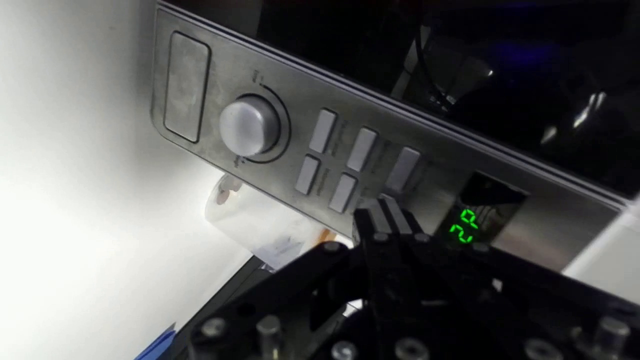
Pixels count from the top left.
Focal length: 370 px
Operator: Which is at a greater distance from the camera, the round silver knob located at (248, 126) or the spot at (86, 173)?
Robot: the spot at (86, 173)
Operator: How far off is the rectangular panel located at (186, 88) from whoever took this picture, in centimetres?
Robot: approximately 22.3 cm
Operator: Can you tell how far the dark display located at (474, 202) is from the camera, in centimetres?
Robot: approximately 17.2 cm
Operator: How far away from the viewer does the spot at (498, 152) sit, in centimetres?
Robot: approximately 15.9 cm
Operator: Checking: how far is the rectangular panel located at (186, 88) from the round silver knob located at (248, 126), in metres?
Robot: approximately 0.056 m
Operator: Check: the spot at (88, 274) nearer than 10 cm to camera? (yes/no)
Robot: no
